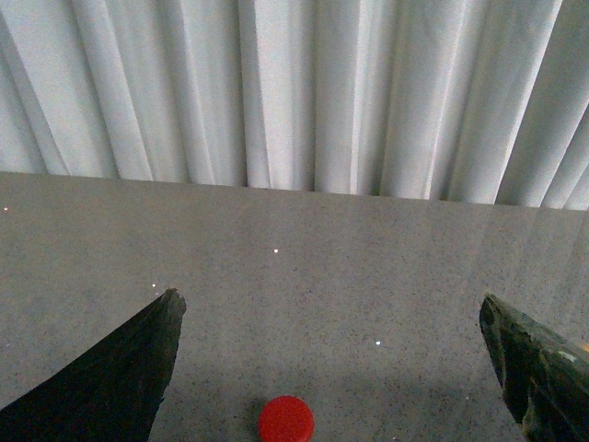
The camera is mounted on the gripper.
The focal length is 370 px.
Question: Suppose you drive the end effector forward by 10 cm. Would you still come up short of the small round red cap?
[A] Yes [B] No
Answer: B

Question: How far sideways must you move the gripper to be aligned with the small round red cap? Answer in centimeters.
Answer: left by 1.4 cm

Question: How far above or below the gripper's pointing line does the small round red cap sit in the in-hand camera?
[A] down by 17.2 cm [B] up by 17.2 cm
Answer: A

